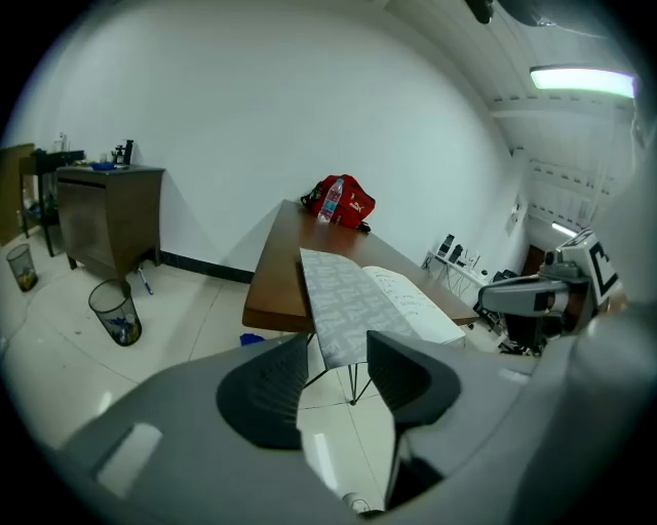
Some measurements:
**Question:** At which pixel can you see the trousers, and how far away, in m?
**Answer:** not visible

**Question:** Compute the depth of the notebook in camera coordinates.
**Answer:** roughly 0.20 meters

